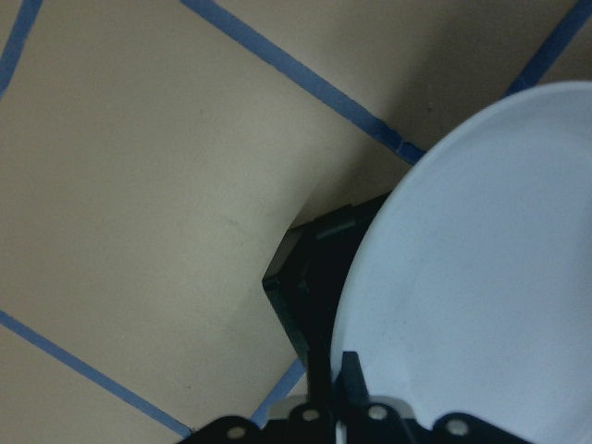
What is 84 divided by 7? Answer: 12
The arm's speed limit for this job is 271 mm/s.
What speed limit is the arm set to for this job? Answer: The arm's speed limit is 271 mm/s.
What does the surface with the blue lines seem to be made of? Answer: Possibly tile or smooth board
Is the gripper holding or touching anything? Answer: The gripper at the bottom seems to be at the rim of the round white object, which it may be holding.
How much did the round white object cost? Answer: I can't tell its price from a photo.
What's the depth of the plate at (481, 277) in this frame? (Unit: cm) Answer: 19.6 centimetres.
